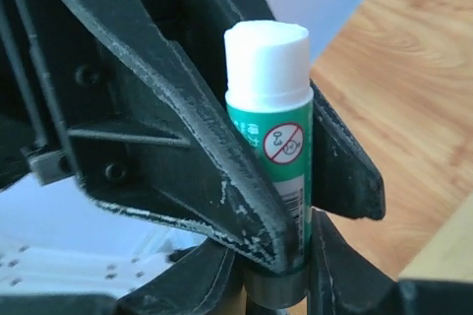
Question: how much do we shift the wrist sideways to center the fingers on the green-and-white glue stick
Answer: Right by 0.4 cm

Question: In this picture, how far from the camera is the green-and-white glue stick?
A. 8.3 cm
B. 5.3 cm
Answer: A

